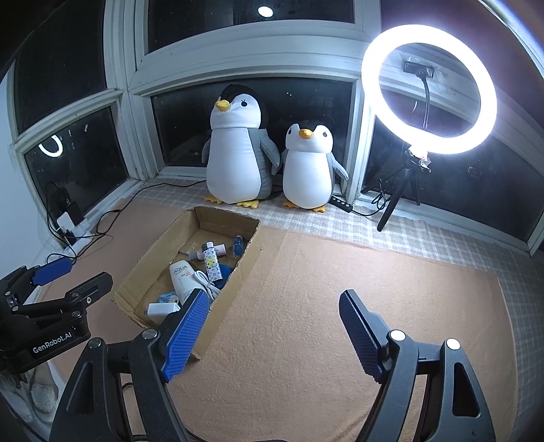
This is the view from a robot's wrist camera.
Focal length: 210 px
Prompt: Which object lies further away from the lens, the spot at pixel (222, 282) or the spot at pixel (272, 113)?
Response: Ranking the spot at pixel (222, 282) and the spot at pixel (272, 113) by depth, the farther comes out as the spot at pixel (272, 113).

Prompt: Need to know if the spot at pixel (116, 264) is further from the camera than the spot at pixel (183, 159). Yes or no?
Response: No.

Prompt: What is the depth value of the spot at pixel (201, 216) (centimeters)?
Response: The estimated depth of the spot at pixel (201, 216) from the camera is 44.2 centimetres.

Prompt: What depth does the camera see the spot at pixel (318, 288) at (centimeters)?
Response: The distance between the camera and the spot at pixel (318, 288) comes out to 35.0 centimetres.

